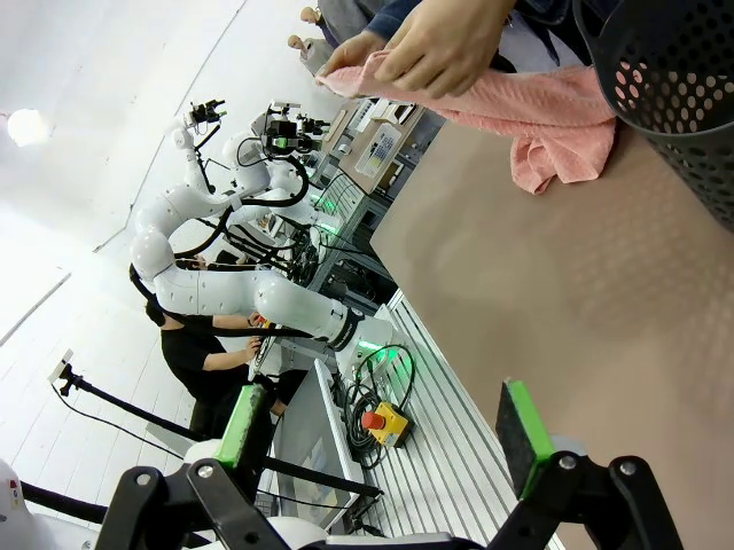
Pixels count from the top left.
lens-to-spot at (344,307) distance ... 1104 mm
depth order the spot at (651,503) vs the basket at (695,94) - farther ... the basket at (695,94)
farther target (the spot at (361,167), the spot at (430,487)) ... the spot at (361,167)
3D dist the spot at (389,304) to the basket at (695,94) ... 1028 mm
